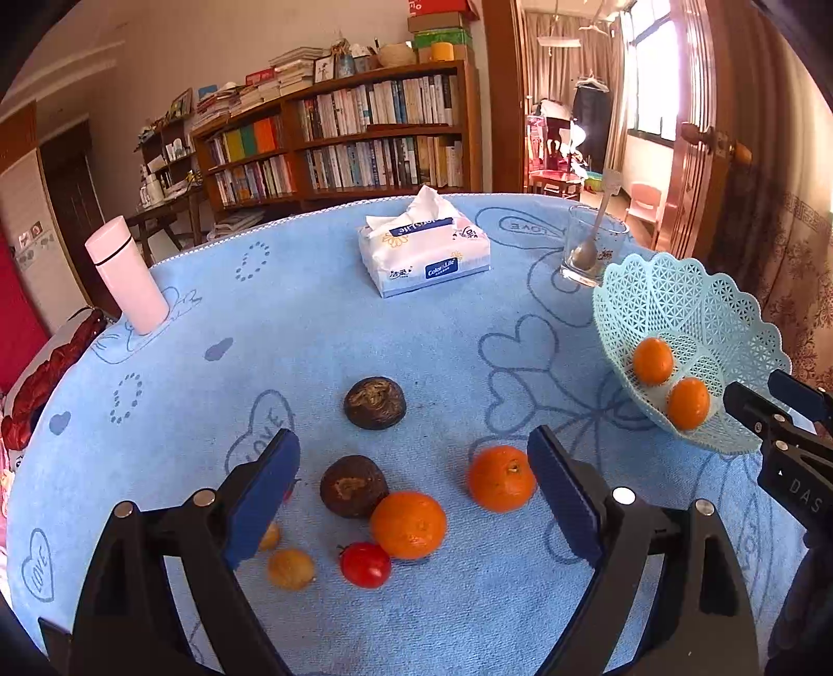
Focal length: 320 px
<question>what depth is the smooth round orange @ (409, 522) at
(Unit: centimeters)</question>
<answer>14.1 cm</answer>
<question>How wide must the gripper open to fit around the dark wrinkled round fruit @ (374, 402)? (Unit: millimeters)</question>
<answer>42 mm</answer>
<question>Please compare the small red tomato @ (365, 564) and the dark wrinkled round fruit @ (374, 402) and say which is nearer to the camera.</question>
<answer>the small red tomato</answer>
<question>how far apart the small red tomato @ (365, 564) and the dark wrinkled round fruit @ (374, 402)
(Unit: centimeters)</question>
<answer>10.4 cm</answer>
